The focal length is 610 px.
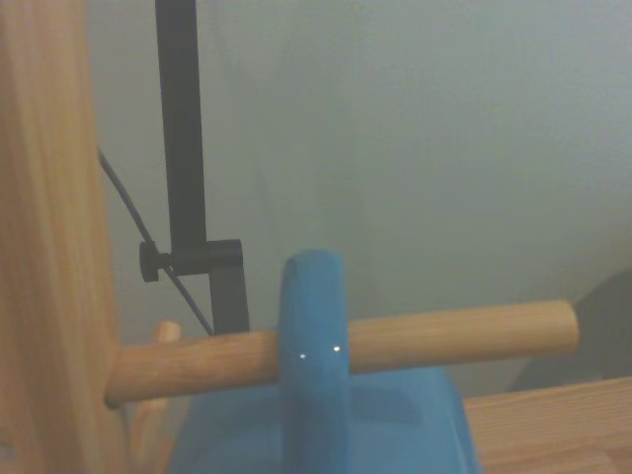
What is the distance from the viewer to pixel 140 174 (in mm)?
583

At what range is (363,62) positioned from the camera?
585 millimetres

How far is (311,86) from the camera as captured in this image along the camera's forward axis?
584mm

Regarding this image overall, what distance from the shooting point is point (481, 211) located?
729 mm

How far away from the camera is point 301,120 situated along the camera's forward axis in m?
0.60

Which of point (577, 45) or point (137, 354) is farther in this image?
point (577, 45)

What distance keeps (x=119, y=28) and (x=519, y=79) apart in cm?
39.9

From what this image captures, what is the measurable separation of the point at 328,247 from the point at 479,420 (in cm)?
32.1

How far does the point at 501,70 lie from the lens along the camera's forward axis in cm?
62.9

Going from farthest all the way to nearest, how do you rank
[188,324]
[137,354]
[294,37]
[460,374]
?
1. [460,374]
2. [188,324]
3. [294,37]
4. [137,354]

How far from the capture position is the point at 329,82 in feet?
1.93

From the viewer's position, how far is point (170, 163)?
17.16 inches

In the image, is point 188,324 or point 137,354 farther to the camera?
point 188,324

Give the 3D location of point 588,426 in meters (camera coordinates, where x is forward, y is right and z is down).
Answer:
(0.419, 0.187, 0.128)

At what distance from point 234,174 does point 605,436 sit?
0.40m

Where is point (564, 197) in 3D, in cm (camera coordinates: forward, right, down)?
(75.3, 30.7, -5.2)

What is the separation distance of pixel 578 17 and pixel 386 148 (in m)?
0.23

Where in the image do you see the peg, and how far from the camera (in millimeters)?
(453, 335), 111 millimeters
